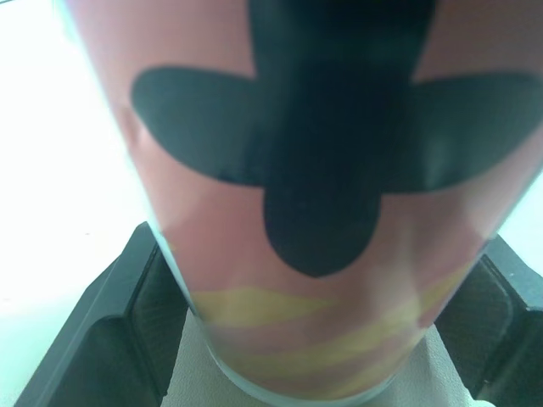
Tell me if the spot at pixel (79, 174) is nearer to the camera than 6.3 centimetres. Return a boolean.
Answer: false
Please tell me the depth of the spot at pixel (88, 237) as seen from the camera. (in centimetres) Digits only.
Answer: 11.4
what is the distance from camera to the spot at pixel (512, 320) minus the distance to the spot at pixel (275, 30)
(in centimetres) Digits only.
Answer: 2.2
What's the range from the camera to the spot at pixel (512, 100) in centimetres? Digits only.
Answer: 4.0
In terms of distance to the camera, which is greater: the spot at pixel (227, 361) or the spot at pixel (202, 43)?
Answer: spot at pixel (227, 361)
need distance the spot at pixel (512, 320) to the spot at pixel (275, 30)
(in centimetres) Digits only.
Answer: 6.0
